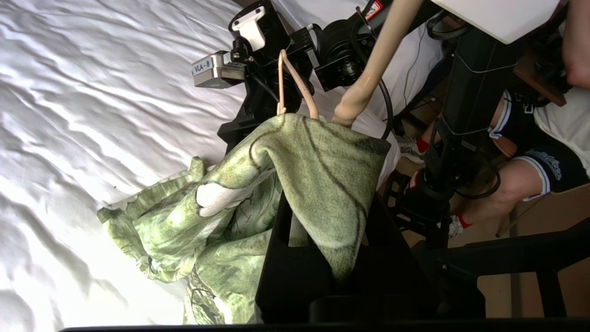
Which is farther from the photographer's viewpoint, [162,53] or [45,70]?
[162,53]

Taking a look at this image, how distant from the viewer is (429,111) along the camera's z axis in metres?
1.778

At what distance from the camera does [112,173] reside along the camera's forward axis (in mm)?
438

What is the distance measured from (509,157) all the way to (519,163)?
163 mm

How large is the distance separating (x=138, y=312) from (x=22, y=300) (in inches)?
4.62

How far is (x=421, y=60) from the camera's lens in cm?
121.6

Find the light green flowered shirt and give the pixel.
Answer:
(322, 161)

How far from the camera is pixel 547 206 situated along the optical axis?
144.2 cm

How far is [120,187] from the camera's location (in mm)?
432

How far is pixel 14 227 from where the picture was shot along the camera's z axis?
0.356m

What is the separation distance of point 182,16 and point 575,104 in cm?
131.6

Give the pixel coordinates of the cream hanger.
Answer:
(368, 83)

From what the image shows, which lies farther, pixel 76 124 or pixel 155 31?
pixel 155 31

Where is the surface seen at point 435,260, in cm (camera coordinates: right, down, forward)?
(14.4, 9.2, 30.1)

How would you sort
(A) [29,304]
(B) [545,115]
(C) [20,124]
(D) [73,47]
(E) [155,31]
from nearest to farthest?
(A) [29,304] → (C) [20,124] → (D) [73,47] → (E) [155,31] → (B) [545,115]

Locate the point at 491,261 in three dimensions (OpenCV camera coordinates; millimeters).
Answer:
(187, 87, 278)

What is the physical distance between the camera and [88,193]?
0.410m

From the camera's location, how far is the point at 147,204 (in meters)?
0.414

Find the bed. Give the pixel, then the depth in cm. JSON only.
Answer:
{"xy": [69, 115], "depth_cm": 45.8}

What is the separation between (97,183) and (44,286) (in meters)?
0.143
